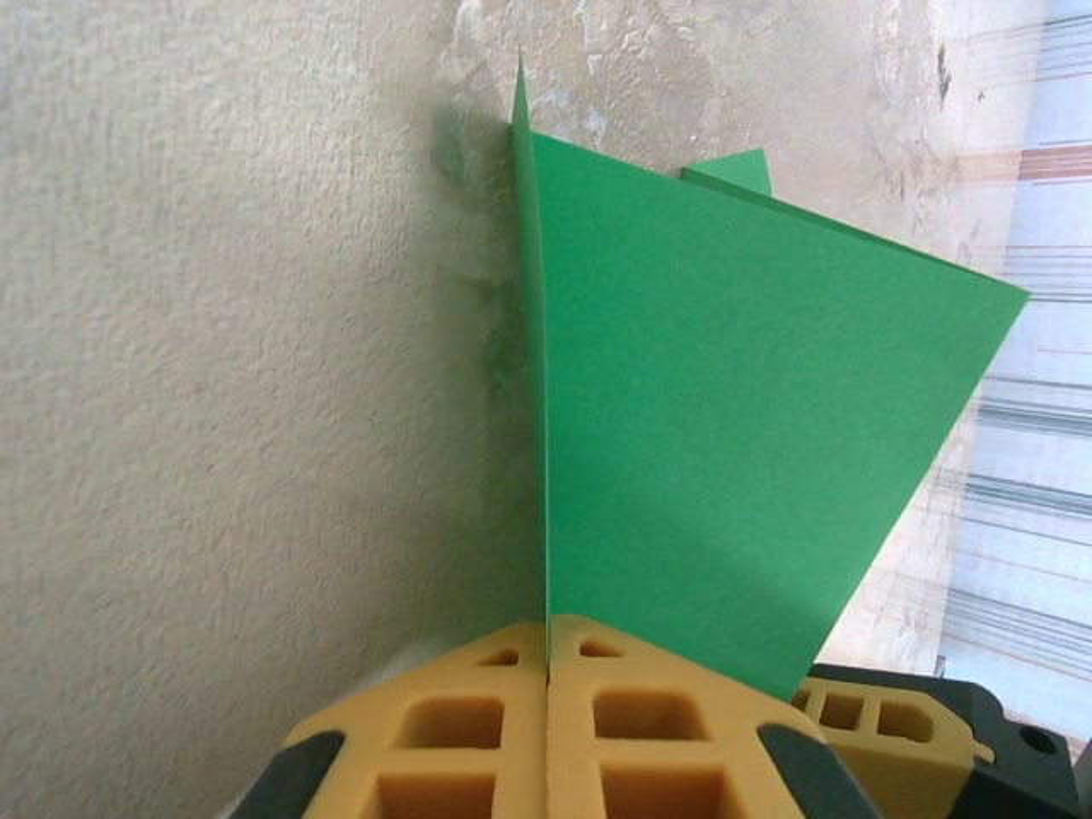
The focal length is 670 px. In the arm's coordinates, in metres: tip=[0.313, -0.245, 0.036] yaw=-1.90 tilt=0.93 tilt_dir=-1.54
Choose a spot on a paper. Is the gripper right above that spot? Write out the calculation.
Paper: at (734, 429)
Spot straight below the gripper: (446, 606)
Offset right in the image: about 0.035 m
Offset up in the image: about 0.028 m
Image right, in the arm's axes = (cos(yaw), sin(yaw)) = (cos(-1.90), sin(-1.90)) = (-0.323, -0.946)
Image up, in the arm's axes = (-sin(yaw), cos(yaw)) = (0.946, -0.323)
Move = offset right * image right + offset up * image up = 0.035 * (-0.323, -0.946) + 0.028 * (0.946, -0.323) = (0.015, -0.042) m
New position = tip + move = (0.313, -0.245) + (0.015, -0.042) = (0.328, -0.287) m
Length of the move = sqrt(0.015^2 + (-0.042)^2) = 0.045 m
Lined up (within 0.02 m)? 0.045 >= 0.02, so no
